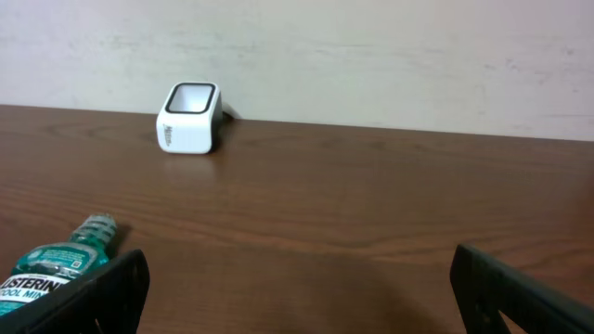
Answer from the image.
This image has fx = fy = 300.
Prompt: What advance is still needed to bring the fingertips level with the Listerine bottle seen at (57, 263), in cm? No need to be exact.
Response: 11 cm.

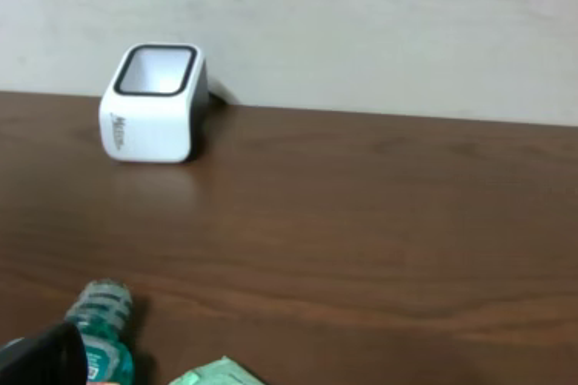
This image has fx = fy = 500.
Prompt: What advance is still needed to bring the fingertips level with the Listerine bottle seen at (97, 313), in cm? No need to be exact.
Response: 15 cm.

